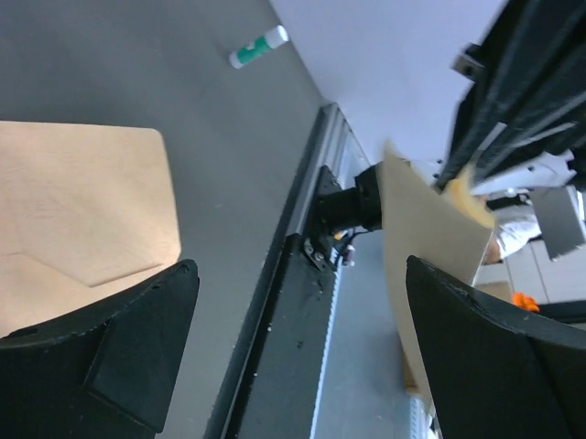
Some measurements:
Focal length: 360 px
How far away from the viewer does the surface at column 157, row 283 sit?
11.1 centimetres.
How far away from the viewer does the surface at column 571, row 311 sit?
388.9 centimetres.
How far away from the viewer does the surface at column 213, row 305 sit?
34.6 centimetres.
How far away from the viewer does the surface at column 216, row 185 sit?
39.1 centimetres.
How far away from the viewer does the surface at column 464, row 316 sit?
9.3 centimetres.
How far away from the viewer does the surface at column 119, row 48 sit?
32.2 centimetres.
